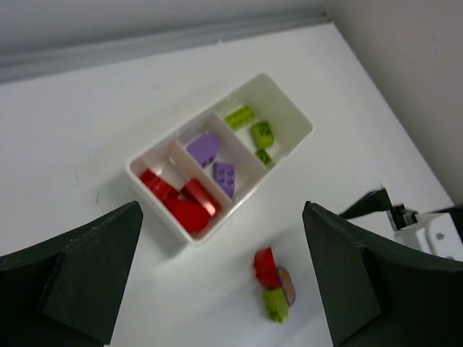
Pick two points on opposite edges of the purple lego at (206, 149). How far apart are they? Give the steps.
Physical span ≈ 4.1 cm
Opposite edges: (197, 139), (214, 157)
Span in pixels = √((214 - 197)² + (157 - 139)²) = 25 px
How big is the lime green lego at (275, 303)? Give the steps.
Physical span ≈ 4.7 cm
Opposite edges: (272, 290), (281, 322)
Span in pixels = √((281 - 272)² + (322 - 290)²) = 33 px
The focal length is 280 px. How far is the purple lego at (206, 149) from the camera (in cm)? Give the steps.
Depth = focal length · physical span / span in pixels = 280 · 4.1 / 25 = 45.9 cm
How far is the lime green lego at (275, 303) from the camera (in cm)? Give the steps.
Depth = focal length · physical span / span in pixels = 280 · 4.7 / 33 = 39.9 cm
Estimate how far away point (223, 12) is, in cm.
61.6
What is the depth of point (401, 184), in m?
0.673
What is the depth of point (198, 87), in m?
0.542
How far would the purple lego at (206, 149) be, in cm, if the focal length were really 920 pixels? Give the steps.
Depth = focal length · physical span / span in pixels = 920 · 4.1 / 25 = 150.9 cm
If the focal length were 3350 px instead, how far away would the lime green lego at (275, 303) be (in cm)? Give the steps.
Depth = focal length · physical span / span in pixels = 3350 · 4.7 / 33 = 477.1 cm
